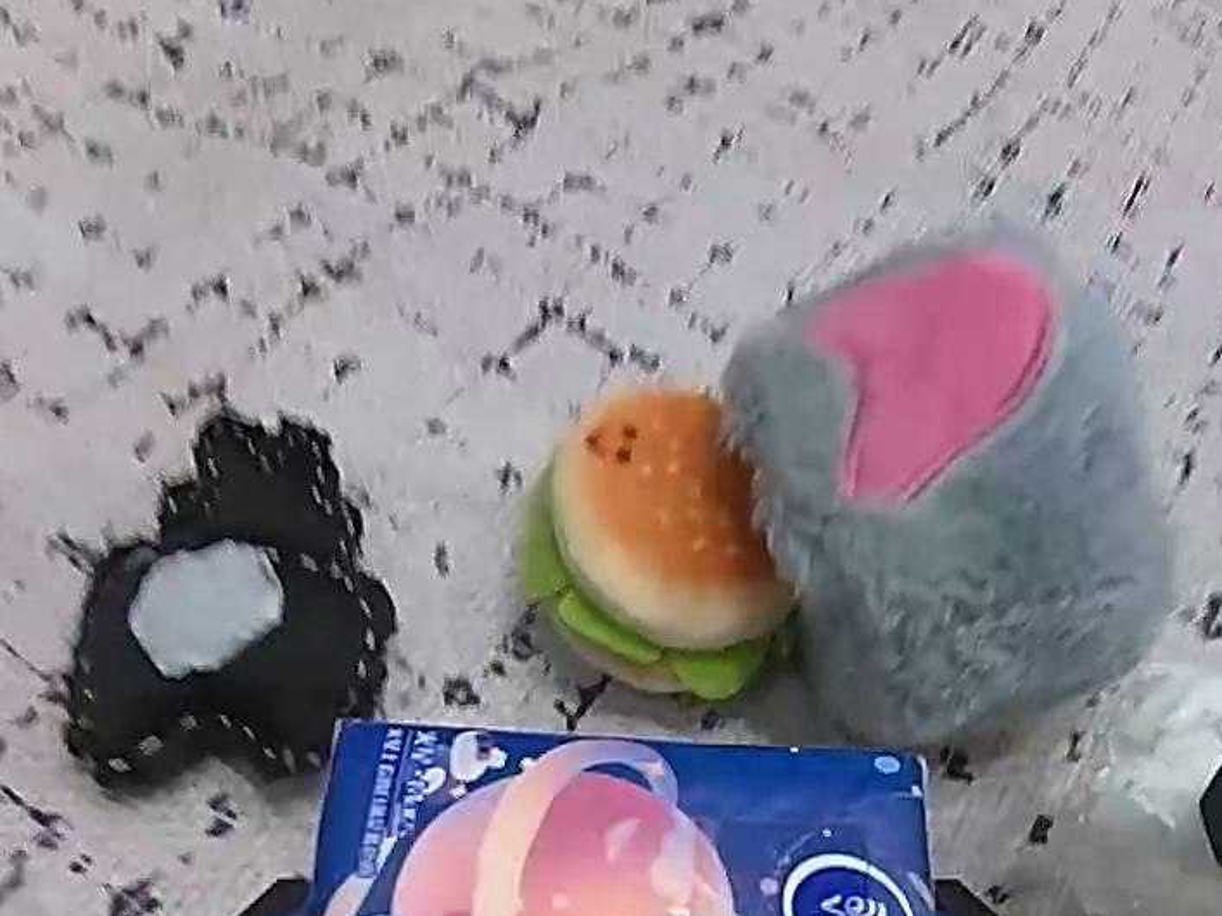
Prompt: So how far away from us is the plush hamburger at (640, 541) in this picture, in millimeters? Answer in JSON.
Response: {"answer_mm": 209}

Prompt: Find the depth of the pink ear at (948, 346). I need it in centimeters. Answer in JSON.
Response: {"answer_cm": 19.3}

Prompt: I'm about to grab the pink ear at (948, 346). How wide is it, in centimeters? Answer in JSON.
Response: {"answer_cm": 3.1}

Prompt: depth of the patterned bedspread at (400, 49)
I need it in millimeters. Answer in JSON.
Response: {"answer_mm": 310}

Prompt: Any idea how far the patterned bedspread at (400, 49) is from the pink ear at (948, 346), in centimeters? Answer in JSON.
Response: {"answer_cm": 19.0}

